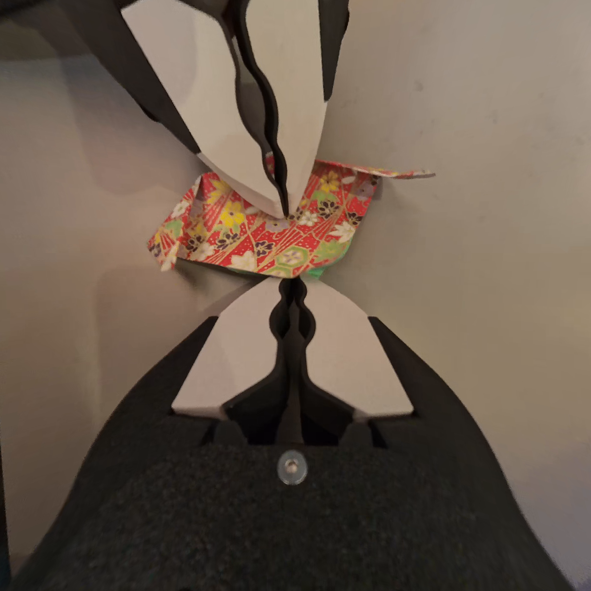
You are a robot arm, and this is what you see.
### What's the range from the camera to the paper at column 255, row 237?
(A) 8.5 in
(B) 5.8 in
B

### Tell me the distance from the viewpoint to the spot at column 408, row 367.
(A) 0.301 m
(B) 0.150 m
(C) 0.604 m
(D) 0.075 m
D

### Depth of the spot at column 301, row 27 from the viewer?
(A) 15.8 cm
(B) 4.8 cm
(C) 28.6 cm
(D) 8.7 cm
D

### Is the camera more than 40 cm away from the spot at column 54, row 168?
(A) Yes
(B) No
B

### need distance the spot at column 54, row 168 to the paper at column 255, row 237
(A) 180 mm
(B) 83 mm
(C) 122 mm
C

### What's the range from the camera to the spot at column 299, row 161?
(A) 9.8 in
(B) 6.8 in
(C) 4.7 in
C

